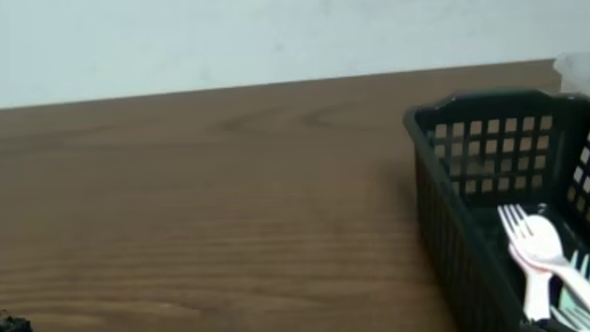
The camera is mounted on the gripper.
### How far does pixel (460, 154) lie from the point of view of this shot? Use cm.
36.3 centimeters

### Which is further off, pixel (246, 272) or pixel (436, 192)?
pixel (246, 272)

### Please tell me the depth of pixel (233, 187) as seen from the camera. Use cm.
43.5 centimeters

### Is pixel (160, 79) nearer to the point the photo was taken from than pixel (487, 237)? Yes or no?
no

### How far is pixel (460, 154) from pixel (246, 272)? Use cm.
16.7 centimeters

### distance from pixel (436, 192) to pixel (233, 187)? Use cm.
18.8 centimeters

### So how far away from us is pixel (487, 165) in this picture? Use cm.
36.9 centimeters

